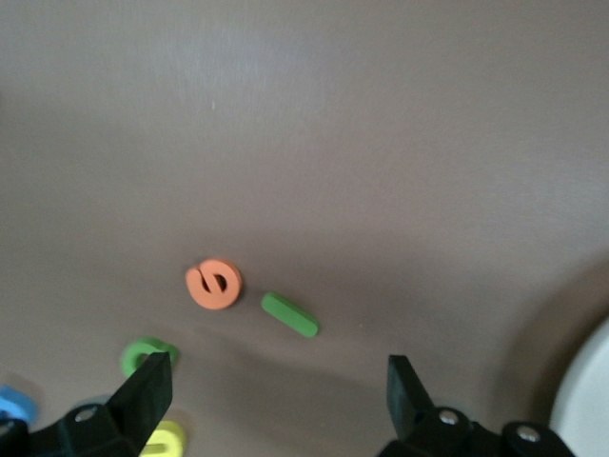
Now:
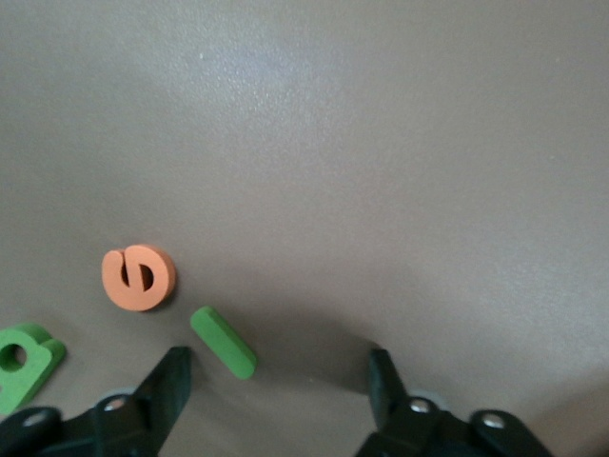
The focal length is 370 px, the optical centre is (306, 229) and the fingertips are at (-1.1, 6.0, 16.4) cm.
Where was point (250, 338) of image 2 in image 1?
[309, 306]
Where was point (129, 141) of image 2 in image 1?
[178, 185]
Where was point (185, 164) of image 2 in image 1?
[224, 190]
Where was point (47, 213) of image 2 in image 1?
[133, 254]
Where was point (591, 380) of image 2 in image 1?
[574, 272]
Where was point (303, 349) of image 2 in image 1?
[349, 305]
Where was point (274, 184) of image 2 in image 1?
[294, 187]
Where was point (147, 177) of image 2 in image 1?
[199, 208]
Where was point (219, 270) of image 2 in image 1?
[272, 263]
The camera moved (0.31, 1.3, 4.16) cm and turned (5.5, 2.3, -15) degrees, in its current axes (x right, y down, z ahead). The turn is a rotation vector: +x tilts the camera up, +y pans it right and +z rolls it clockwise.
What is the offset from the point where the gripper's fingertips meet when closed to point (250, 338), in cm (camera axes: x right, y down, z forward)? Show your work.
Match in image 1: (309, 306)
Lens distortion: small
With the camera's turn undone = (309, 306) rotated by (-5.5, -2.3, 15) degrees = (269, 340)
Shift in x = 269 - 250 = 19 px
Pixels from centre = 269 - 306 = -37 px
Depth = (focal length × move right - pixels from centre × move ahead) / shift = (370 × 0.31 - (-37) × 4.16) / 19 = (114.7 - (-153.92)) / 19 = 268.62 / 19 = 14.1 cm
Right of the camera = (x - centre x) × depth / focal length = (250 - 306) × 14.1 / 370 = -2.1 cm
Down from the camera = (y - centre y) × depth / focal length = (338 - 229) × 14.1 / 370 = 4.2 cm
Offset = (right, down, depth) - fingertips = (-2.1, 4.2, 14.1) - (-1.1, 6.0, 16.4) = (-1.0, -1.8, -2.3) cm
Is that point where the fingertips would close? no
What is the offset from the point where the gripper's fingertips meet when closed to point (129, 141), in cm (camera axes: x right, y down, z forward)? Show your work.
Match in image 1: (178, 185)
Lens distortion: small
With the camera's turn undone = (178, 185) rotated by (-5.5, -2.3, 15) degrees = (174, 186)
Shift in x = 174 - 129 = 45 px
Pixels from centre = 174 - 306 = -132 px
Depth = (focal length × move right - pixels from centre × move ahead) / shift = (370 × 0.31 - (-132) × 4.16) / 45 = (114.7 - (-549.12)) / 45 = 663.82 / 45 = 14.8 cm
Right of the camera = (x - centre x) × depth / focal length = (129 - 306) × 14.8 / 370 = -7.1 cm
Down from the camera = (y - centre y) × depth / focal length = (141 - 229) × 14.8 / 370 = -3.5 cm
Offset = (right, down, depth) - fingertips = (-7.1, -3.5, 14.8) - (-1.1, 6.0, 16.4) = (-6.0, -9.5, -1.6) cm
Is that point where the fingertips would close? no
